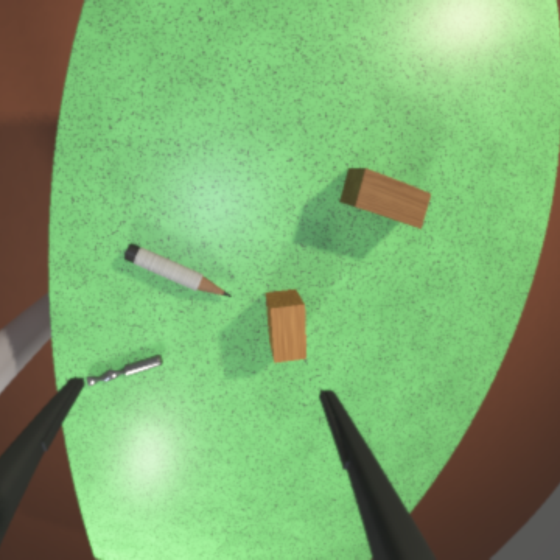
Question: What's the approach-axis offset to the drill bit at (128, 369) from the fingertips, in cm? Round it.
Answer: 19

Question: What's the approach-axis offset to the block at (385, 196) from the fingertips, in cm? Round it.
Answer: 17

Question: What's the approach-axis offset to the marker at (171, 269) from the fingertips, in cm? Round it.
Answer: 19

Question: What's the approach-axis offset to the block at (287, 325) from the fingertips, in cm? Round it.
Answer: 16

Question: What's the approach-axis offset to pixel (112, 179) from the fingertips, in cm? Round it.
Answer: 21

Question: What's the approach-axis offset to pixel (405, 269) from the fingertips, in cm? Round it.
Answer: 21

